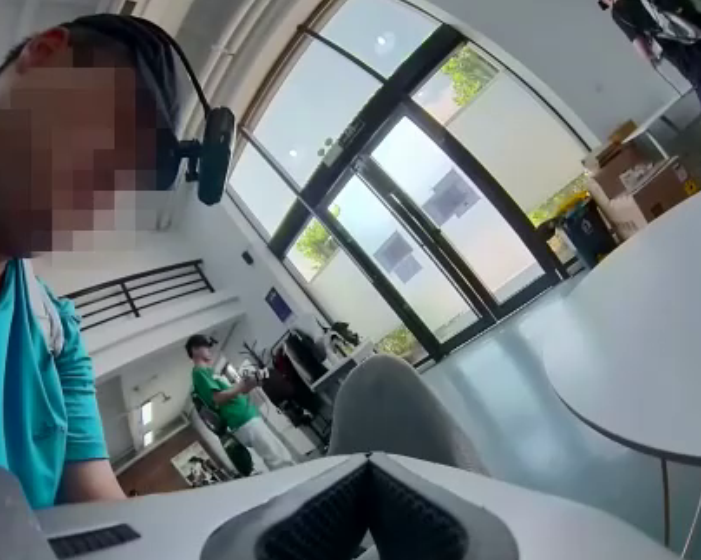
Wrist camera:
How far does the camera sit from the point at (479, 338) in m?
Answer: 2.53
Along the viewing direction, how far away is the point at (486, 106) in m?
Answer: 2.20
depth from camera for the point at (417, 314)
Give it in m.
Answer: 2.97
